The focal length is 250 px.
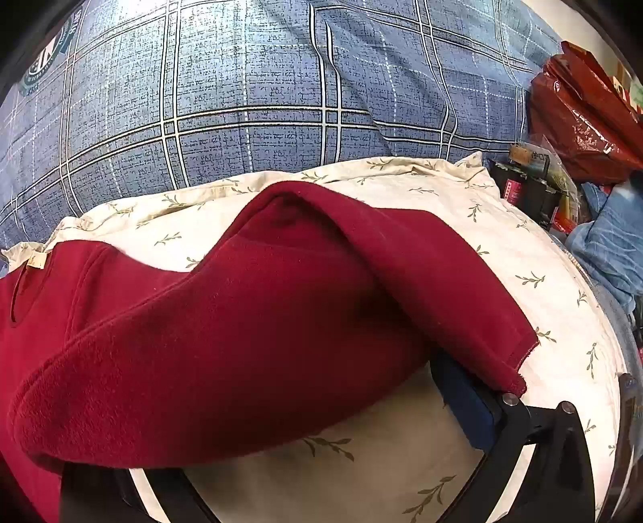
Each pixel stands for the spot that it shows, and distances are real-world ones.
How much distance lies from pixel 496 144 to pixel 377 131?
19.1cm

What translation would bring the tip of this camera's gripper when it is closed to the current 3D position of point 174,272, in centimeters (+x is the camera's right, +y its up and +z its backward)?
(-9.6, 3.7, -0.5)

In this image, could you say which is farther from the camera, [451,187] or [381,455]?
[451,187]

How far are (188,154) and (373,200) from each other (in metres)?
0.180

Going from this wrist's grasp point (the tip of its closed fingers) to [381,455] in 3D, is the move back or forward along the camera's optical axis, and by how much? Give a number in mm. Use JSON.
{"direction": "back", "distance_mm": 53}

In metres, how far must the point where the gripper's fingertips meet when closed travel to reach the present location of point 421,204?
0.137

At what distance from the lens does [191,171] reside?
0.668 feet

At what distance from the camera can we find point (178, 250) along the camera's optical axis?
150mm

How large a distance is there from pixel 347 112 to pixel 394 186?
0.085m

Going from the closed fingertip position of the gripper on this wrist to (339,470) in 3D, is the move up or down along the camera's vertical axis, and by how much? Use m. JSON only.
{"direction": "down", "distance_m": 0.038}

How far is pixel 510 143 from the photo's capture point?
0.248 metres

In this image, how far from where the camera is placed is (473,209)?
18.1 cm

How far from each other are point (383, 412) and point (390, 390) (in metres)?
0.010

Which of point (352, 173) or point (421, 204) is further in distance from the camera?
point (352, 173)

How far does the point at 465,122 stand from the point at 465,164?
0.182 feet

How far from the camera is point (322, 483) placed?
68mm

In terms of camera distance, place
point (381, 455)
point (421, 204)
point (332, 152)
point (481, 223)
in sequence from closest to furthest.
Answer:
point (381, 455)
point (481, 223)
point (421, 204)
point (332, 152)

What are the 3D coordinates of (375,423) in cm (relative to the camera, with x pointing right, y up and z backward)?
(2.0, -6.0, -8.5)

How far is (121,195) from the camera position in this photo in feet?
0.621

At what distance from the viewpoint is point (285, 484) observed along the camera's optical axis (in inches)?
2.63

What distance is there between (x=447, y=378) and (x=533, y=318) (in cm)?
9.3

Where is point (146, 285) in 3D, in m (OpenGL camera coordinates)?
(-0.110, -0.008, -0.123)

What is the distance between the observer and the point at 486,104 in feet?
0.704

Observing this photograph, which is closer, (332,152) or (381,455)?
(381,455)

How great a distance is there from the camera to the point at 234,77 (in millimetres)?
161

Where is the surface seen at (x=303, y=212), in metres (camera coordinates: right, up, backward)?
(-0.011, 0.028, -0.112)

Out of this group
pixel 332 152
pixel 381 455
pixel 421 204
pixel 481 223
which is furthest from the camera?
pixel 332 152
